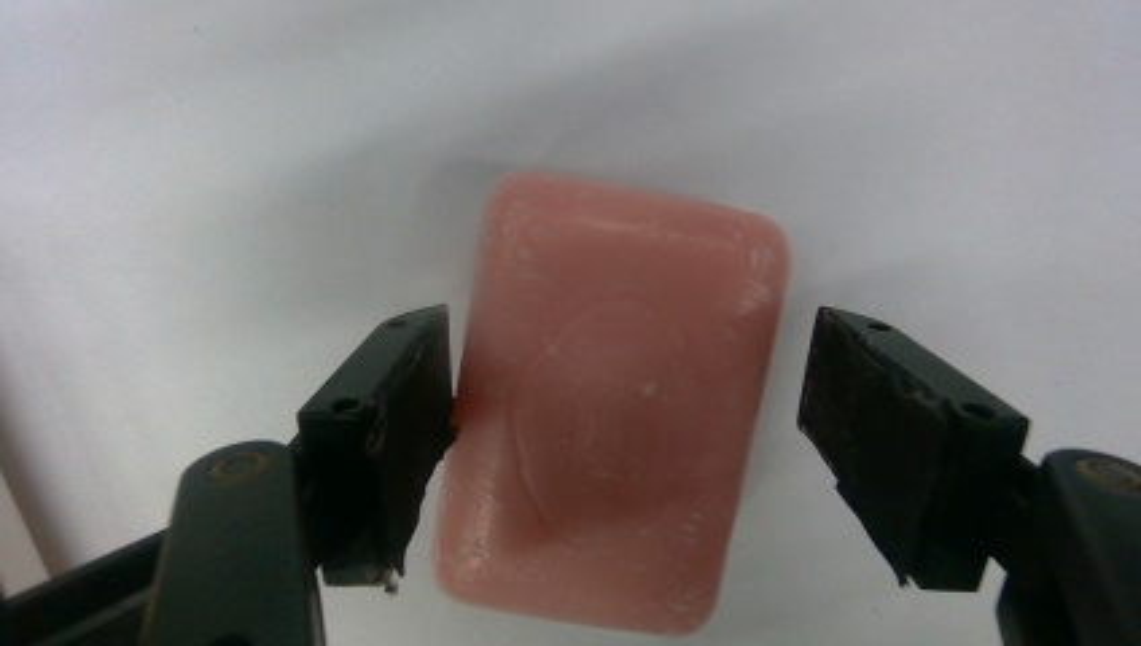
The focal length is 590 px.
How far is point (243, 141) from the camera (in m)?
0.12
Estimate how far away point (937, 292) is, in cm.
12.7
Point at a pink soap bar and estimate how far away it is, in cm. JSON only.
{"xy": [631, 278], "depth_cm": 9.5}
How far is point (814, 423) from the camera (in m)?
0.10
